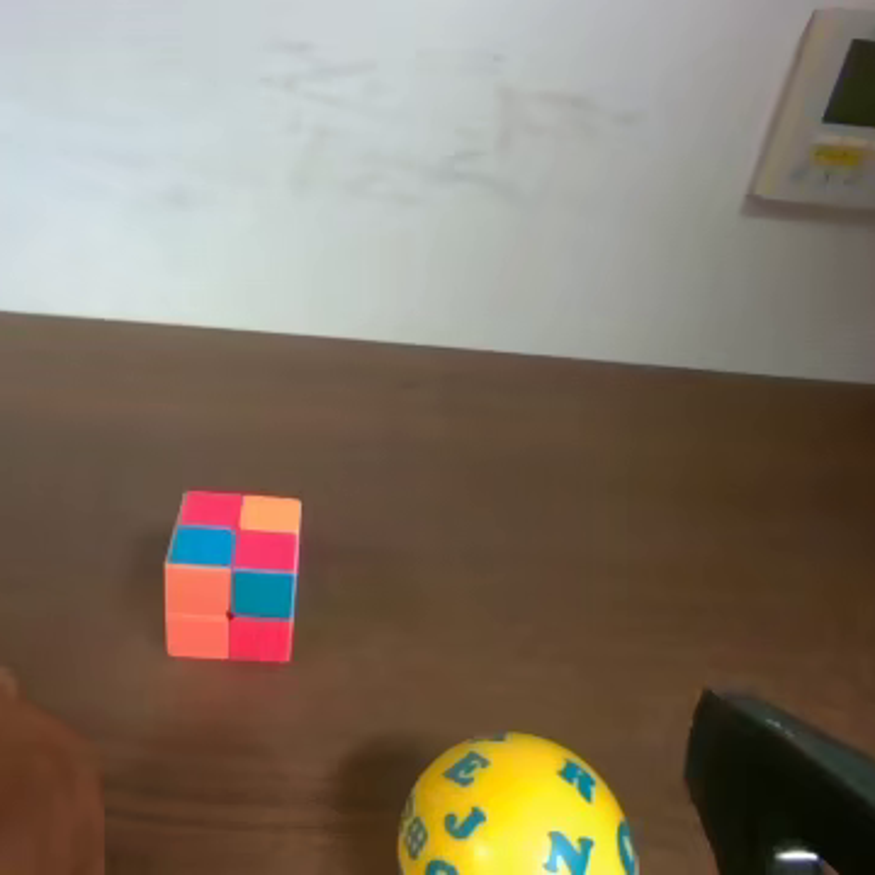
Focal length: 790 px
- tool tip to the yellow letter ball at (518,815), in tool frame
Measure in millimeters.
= 49 to the right, 105 down and 74 forward
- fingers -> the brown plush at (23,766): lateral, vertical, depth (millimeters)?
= 108 to the left, 147 down and 127 forward
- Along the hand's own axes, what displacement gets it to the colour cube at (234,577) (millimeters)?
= 38 to the left, 105 down and 182 forward
